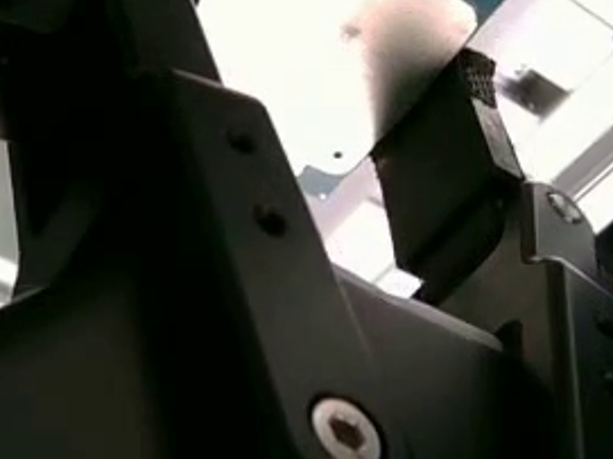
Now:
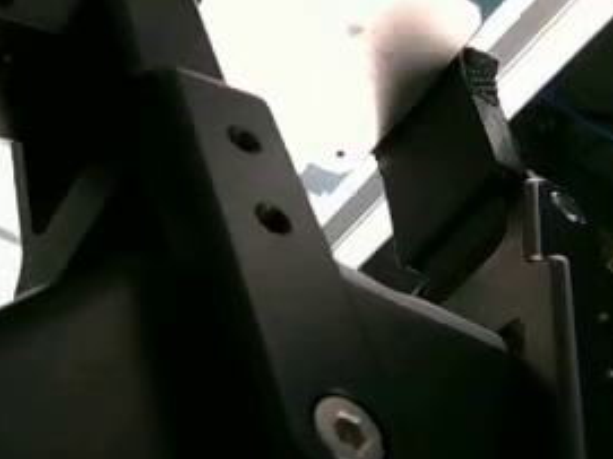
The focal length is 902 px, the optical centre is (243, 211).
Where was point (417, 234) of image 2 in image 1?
on the gripper
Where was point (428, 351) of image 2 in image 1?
on the gripper
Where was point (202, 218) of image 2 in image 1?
on the gripper
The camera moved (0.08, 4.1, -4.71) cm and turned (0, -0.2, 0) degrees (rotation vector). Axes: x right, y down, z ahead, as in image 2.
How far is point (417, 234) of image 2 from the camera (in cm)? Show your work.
In image 1: it moves with the camera, so can't triangulate
Depth ≈ 15.2 cm
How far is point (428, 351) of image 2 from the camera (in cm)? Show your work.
In image 1: it moves with the camera, so can't triangulate
Depth ≈ 9.3 cm
